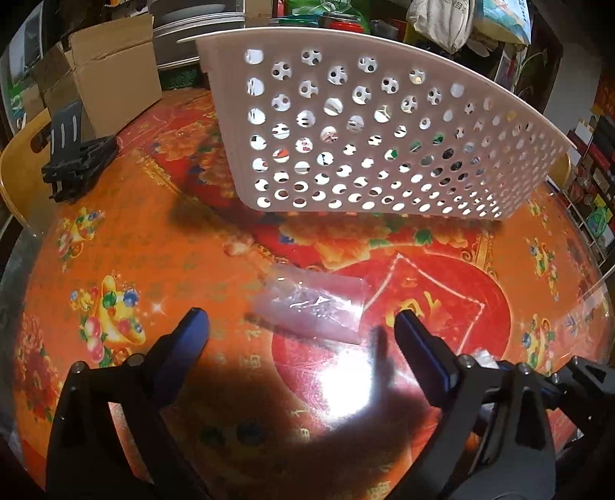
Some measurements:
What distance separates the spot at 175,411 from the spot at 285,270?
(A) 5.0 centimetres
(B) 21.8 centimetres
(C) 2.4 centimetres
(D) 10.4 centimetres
D
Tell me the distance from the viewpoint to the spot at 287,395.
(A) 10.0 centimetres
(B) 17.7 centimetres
A
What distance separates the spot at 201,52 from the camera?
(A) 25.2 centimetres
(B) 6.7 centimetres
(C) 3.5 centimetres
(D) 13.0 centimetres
B
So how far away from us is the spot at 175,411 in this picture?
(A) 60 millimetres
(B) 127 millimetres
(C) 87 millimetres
C
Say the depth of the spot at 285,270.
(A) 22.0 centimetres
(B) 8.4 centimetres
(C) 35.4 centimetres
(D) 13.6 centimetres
D
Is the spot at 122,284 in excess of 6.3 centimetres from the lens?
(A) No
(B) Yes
B
